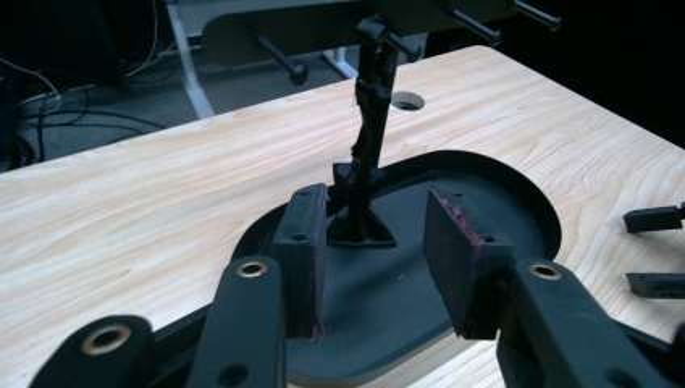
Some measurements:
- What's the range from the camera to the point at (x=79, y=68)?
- That's 53.6 inches.
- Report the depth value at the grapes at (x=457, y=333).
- No grapes in view, so I can't say.
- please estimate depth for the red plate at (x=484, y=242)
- I don't see a red plate.
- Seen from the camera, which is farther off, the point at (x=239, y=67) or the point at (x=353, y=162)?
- That would be the point at (x=239, y=67).
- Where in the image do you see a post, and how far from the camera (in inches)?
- (x=361, y=231), 9.2 inches
